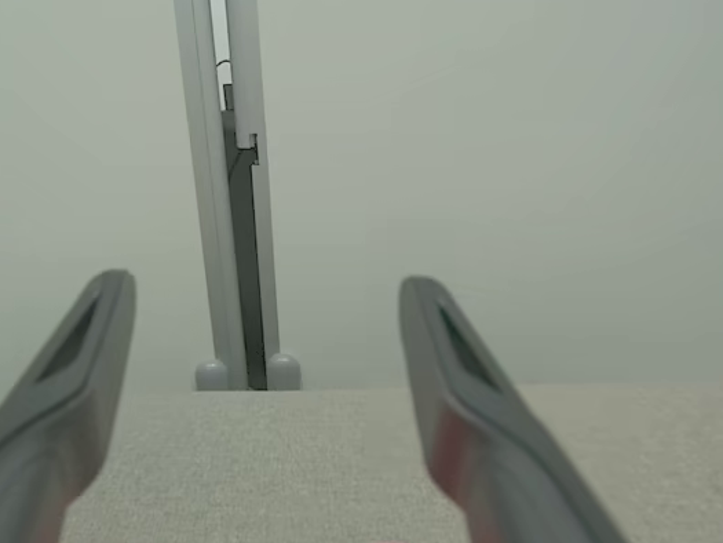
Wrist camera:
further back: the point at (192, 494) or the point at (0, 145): The point at (0, 145)
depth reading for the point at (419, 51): 72 cm
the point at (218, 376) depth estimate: 80 cm
